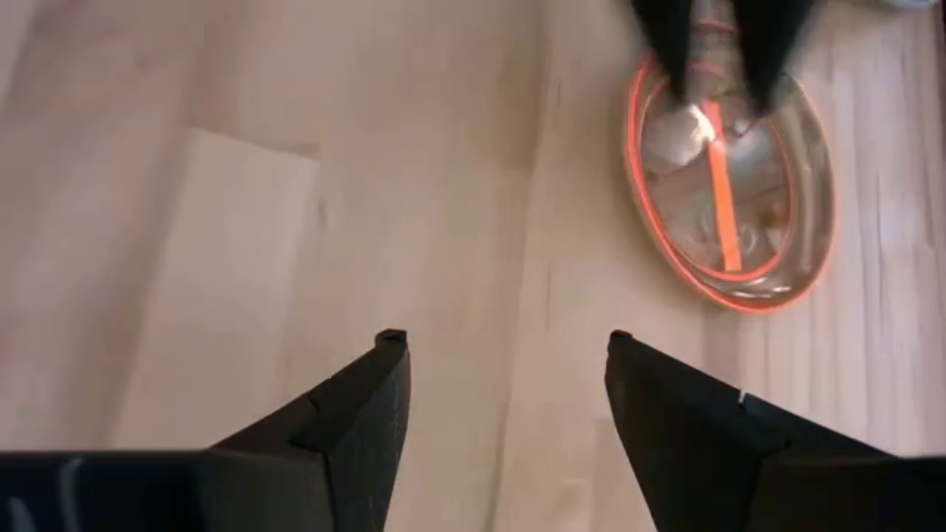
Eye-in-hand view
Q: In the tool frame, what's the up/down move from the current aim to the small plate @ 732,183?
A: Up 0.5 cm.
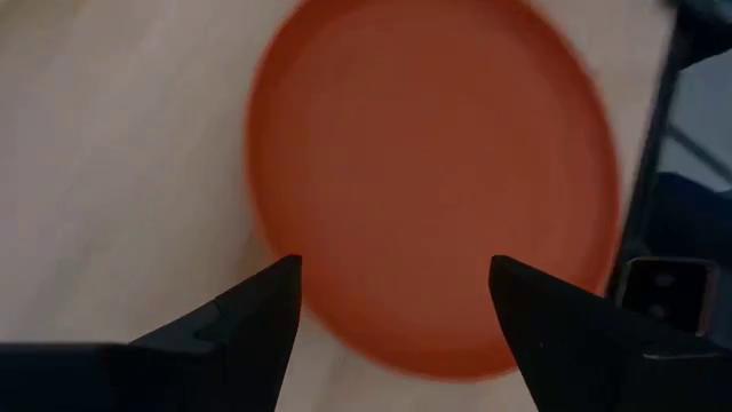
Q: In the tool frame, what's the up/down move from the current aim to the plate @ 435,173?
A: Up 0.8 cm.
